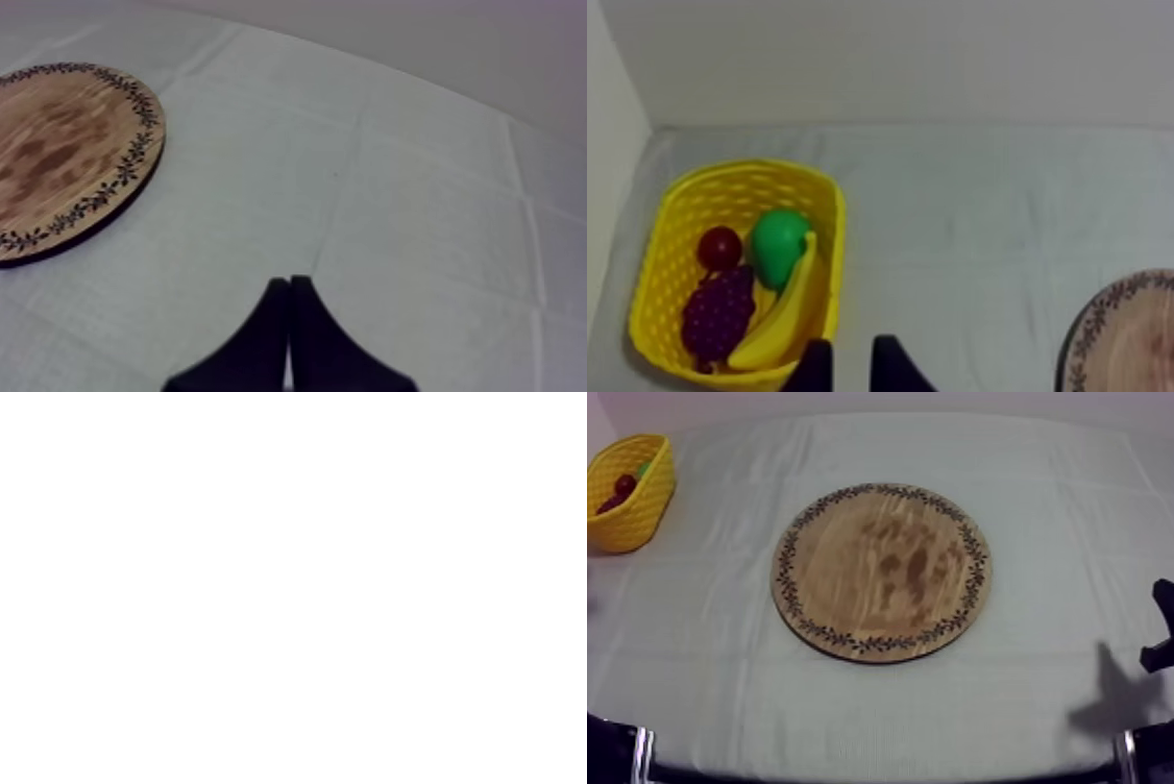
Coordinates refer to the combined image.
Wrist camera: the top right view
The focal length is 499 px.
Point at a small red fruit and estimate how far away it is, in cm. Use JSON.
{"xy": [720, 245], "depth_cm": 52.7}
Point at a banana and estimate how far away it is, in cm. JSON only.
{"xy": [775, 320], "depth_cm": 47.2}
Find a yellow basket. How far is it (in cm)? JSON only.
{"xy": [665, 280], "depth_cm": 47.0}
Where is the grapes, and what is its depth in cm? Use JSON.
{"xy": [717, 320], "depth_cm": 46.9}
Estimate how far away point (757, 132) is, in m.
0.694
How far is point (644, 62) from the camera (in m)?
0.615
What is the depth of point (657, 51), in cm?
60.8
